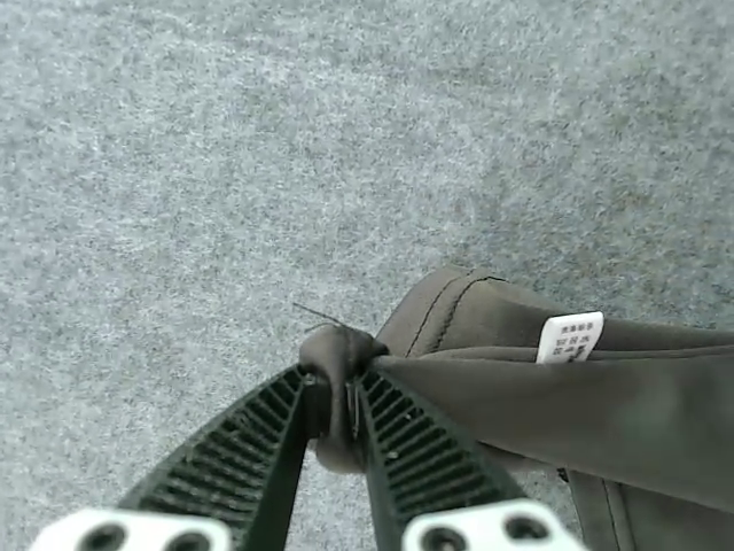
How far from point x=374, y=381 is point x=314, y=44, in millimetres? 131 mm
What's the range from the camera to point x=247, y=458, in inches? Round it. 4 in
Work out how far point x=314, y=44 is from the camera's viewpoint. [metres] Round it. 0.19 m
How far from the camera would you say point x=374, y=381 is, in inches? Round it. 5 in
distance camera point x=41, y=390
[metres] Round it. 0.23 m
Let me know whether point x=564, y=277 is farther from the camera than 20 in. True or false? false
